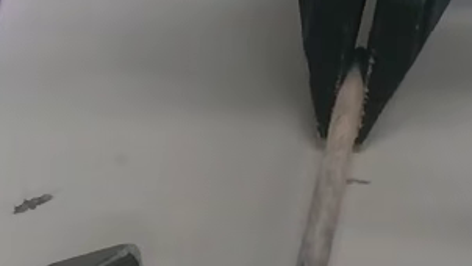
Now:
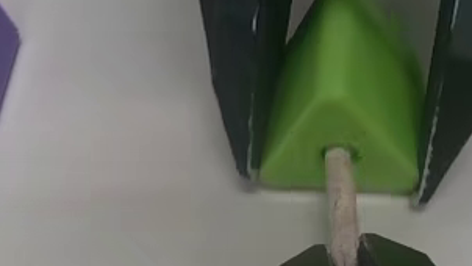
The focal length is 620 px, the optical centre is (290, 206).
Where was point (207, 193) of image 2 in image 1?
[189, 84]
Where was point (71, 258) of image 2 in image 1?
[57, 137]
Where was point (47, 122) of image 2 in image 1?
[37, 30]
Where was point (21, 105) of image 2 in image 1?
[12, 17]
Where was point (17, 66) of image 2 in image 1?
out of view
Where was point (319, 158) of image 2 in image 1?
moved
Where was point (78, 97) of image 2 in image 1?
[68, 11]
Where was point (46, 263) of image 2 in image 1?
[33, 141]
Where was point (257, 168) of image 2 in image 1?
moved
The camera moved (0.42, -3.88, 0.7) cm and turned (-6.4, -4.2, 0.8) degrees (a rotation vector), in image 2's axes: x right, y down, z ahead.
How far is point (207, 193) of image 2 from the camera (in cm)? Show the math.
Match in image 1: (189, 84)
Lens distortion: small
Without the rotation = (189, 84) rotated by (6.4, 4.2, -0.8) degrees = (231, 13)
Shift in y = 13 - 193 = -180 px
Pixels from centre = 13 - 206 = -193 px
Depth = (focal length × move down - pixels from centre × move ahead) / shift = (620 × (-3.88) - (-193) × 0.7) / (-180) = (-2405.6 - (-135.1)) / (-180) = -2270.5 / (-180) = 12.6 cm
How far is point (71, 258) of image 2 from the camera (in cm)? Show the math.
Match in image 1: (57, 137)
Lens distortion: small
Without the rotation = (57, 137) rotated by (6.4, 4.2, -0.8) degrees = (102, 71)
Shift in y = 71 - 258 = -187 px
Pixels from centre = 71 - 206 = -135 px
Depth = (focal length × move down - pixels from centre × move ahead) / shift = (620 × (-3.88) - (-135) × 0.7) / (-187) = (-2405.6 - (-94.5)) / (-187) = -2311.1 / (-187) = 12.4 cm
